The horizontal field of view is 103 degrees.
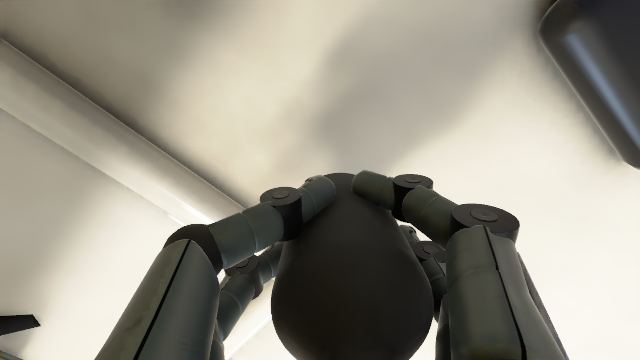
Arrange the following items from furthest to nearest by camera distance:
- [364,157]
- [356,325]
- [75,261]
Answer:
[75,261]
[364,157]
[356,325]

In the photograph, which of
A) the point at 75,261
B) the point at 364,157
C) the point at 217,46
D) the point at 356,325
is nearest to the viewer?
the point at 356,325

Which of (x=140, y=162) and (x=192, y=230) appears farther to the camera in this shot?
(x=140, y=162)

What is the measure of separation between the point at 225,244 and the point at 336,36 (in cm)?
17.1

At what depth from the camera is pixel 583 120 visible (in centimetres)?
21.7

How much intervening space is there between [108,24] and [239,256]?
20.7 centimetres

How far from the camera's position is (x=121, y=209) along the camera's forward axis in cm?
22.6

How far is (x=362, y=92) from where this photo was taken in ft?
0.67

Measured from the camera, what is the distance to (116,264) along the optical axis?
0.25m

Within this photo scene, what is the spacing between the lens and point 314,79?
199 millimetres

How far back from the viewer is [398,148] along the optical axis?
221 millimetres

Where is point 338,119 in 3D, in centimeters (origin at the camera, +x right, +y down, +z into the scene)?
(1.5, -5.0, 21.1)

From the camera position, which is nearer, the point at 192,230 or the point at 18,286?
the point at 192,230

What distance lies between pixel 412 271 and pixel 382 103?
0.509 feet

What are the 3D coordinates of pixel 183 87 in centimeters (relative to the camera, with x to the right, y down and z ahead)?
(-10.5, -7.1, 19.8)

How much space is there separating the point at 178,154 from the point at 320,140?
0.12m

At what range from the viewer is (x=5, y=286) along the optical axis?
0.25 m

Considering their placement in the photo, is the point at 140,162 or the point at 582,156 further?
the point at 582,156

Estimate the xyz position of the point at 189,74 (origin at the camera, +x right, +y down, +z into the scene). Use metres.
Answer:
(-0.099, -0.080, 0.195)

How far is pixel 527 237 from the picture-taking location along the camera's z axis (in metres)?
0.26

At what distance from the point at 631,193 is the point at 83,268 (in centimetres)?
53.2

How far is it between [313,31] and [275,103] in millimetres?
59

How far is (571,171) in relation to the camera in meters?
0.23
